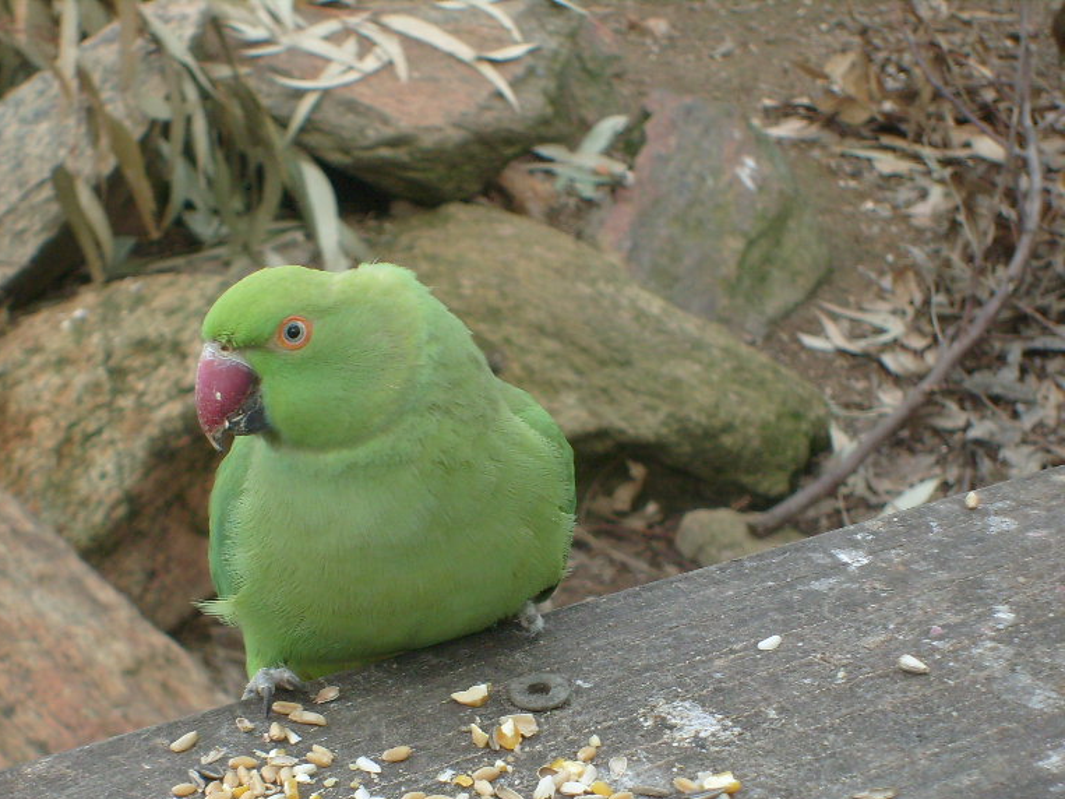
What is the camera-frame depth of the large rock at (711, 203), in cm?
225.0
